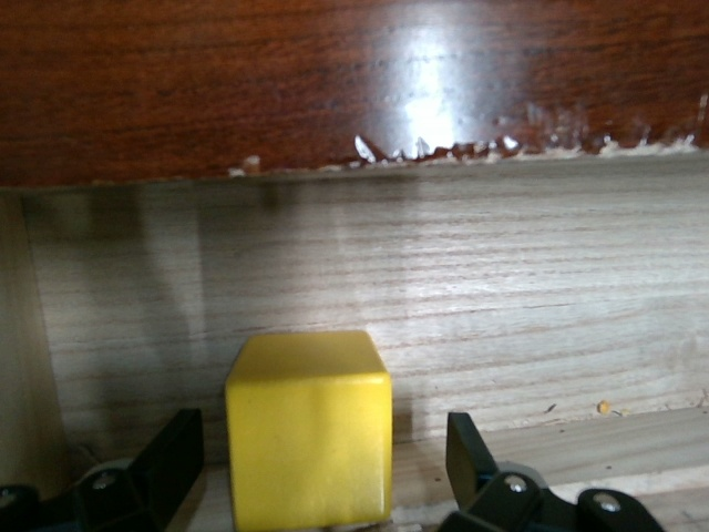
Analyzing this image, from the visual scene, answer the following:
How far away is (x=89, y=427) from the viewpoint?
165 millimetres

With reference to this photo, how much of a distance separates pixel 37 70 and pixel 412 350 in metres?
0.14

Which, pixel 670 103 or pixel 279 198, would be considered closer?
pixel 670 103

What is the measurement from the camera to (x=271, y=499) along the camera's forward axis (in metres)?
0.13

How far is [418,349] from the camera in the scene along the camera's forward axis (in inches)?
6.91

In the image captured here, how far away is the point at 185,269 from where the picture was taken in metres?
0.16

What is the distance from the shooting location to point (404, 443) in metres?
0.18

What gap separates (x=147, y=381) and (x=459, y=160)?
14.6 cm

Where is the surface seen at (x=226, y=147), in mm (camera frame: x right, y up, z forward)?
(-24, 22, 78)

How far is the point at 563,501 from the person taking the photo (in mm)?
106

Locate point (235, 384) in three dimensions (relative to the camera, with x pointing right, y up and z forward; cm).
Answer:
(-3.5, -3.4, 12.5)

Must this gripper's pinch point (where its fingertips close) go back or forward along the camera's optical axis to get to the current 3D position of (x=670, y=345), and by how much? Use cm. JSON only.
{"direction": "forward", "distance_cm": 2.7}

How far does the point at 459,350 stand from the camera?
178mm

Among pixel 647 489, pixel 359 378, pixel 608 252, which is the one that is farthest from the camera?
pixel 608 252

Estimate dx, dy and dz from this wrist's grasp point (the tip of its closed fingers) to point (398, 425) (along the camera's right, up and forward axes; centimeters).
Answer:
(2.8, -0.6, 1.5)

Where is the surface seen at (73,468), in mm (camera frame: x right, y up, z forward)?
(-111, -79, 167)

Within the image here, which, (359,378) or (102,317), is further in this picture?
(102,317)

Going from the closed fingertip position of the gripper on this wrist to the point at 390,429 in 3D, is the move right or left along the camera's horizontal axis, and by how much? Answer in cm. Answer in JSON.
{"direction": "right", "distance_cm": 2.1}

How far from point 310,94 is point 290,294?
0.326 ft

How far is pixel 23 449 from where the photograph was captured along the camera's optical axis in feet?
0.47

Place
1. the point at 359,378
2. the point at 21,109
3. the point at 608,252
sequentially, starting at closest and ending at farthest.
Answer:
the point at 21,109 → the point at 359,378 → the point at 608,252

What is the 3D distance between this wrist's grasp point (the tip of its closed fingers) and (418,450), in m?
0.04

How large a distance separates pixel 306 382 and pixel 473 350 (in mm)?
82

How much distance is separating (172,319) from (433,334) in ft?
0.34

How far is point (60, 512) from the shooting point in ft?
0.33

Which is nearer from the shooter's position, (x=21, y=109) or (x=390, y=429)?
(x=21, y=109)

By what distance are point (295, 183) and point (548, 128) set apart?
9.8 centimetres
